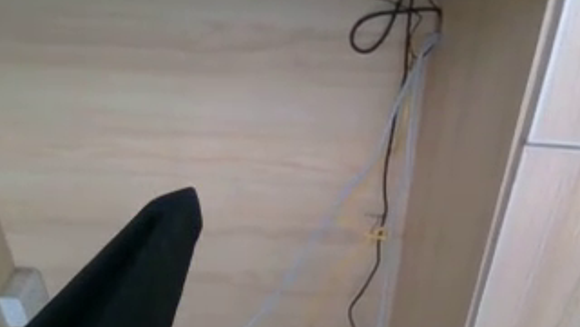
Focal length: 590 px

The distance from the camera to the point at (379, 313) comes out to 1192 mm.
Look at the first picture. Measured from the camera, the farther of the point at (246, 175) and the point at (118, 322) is the point at (246, 175).
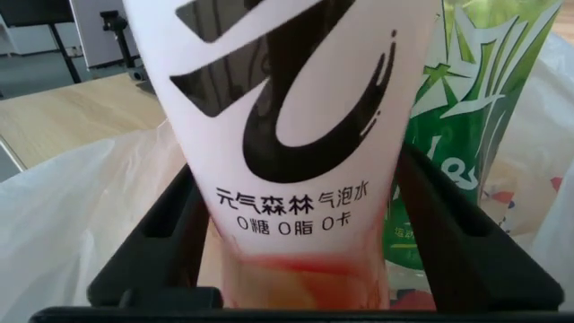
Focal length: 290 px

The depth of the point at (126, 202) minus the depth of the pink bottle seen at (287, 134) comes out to 189 mm.
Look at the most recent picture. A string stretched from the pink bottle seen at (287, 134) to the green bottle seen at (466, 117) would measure 82 mm.
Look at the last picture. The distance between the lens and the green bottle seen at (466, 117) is 107 mm.
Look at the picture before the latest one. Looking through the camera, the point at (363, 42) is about 917 mm away.
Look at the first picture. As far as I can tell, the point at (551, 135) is 466 mm from the camera.
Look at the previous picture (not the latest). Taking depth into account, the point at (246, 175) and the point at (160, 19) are 283 mm apart.
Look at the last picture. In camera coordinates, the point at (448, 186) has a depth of 95 mm.
